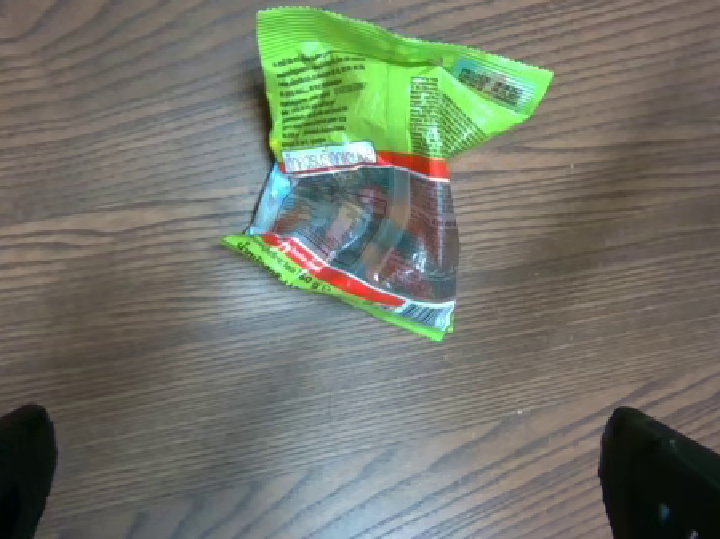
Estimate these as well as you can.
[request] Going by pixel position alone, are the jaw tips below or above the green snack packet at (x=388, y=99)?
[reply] Below
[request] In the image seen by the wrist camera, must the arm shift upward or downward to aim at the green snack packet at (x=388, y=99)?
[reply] Up
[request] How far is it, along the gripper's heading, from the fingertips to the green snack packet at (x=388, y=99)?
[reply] ~184 millimeters
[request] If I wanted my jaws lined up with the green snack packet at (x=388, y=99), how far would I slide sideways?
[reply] Right by 32 millimeters
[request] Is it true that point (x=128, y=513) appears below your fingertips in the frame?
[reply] Yes
